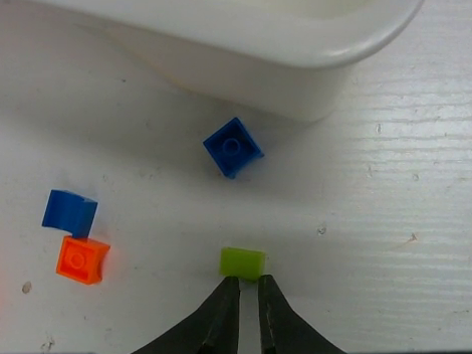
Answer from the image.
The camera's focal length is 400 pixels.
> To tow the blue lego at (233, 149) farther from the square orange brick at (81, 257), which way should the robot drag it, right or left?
Right.
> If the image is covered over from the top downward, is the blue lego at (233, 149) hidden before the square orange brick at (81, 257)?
Yes.
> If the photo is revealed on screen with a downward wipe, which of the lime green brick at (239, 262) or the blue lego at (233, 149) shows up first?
The blue lego.
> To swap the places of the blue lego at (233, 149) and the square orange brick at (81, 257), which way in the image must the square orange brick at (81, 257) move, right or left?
Right.
